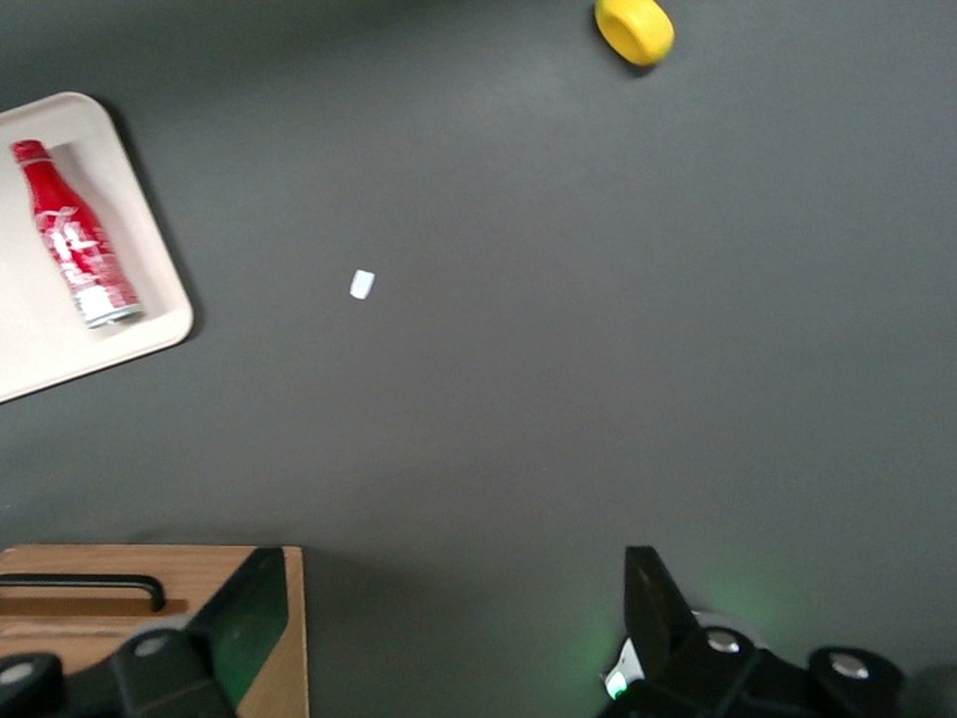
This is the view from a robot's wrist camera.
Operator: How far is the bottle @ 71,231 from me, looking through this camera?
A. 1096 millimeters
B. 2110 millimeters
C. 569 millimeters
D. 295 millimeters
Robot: C. 569 millimeters
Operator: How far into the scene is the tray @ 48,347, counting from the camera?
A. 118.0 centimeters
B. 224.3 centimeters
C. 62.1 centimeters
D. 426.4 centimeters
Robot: C. 62.1 centimeters
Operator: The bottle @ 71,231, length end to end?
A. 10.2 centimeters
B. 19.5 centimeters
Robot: B. 19.5 centimeters
